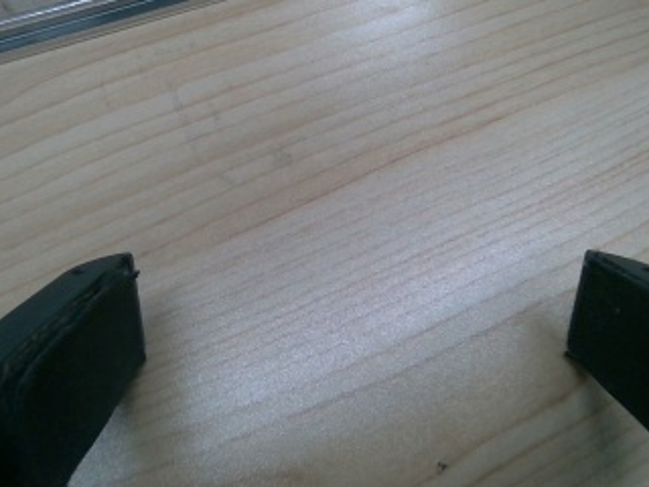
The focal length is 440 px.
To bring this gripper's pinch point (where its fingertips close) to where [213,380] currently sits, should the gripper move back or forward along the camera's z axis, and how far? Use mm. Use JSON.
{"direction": "back", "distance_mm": 20}

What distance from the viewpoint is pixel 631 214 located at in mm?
114

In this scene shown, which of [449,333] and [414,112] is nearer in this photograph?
[449,333]

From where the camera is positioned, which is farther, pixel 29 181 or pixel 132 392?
pixel 29 181

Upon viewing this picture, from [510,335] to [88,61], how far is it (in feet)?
0.47

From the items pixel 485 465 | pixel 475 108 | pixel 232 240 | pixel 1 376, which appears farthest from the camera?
pixel 475 108

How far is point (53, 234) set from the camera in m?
0.11

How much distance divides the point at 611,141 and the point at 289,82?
0.09 metres

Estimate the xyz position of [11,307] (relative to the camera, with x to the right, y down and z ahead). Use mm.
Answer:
(-74, 15, 100)

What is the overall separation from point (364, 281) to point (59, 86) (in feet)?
0.36

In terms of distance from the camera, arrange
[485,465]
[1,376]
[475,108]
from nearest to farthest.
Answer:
[1,376], [485,465], [475,108]

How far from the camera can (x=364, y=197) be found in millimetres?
115

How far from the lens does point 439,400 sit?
9.3 cm

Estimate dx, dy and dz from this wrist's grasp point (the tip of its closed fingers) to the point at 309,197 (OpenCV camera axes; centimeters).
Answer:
(-0.9, -1.9, 0.1)

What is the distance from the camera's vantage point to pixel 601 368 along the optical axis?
80 millimetres

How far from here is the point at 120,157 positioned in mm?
120

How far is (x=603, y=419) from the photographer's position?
0.303ft

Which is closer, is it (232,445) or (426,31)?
(232,445)

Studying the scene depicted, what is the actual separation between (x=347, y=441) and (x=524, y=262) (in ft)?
0.19

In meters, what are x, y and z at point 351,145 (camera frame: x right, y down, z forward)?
(0.008, -0.027, 0.123)

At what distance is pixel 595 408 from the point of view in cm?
9.3

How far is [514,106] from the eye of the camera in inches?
5.11

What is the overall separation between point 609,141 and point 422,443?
98mm

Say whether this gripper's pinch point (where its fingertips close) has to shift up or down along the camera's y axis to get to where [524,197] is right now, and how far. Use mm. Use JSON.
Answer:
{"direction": "up", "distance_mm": 19}

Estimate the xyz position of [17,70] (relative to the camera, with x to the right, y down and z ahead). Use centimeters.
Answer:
(-9.6, -5.4, 13.3)

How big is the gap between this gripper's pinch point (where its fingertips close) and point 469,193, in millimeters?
38
